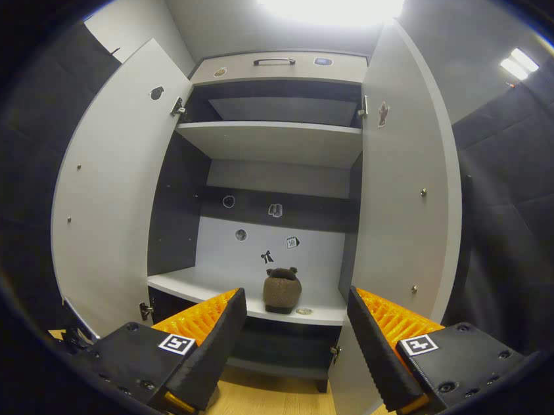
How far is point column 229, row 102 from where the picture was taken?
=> 22.0 inches.
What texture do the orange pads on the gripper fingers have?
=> Ridged
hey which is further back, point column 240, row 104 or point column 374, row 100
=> The more distant is point column 240, row 104.
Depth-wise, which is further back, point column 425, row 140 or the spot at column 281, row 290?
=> The spot at column 281, row 290 is deeper.
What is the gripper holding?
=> Nothing
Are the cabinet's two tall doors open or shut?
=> Open
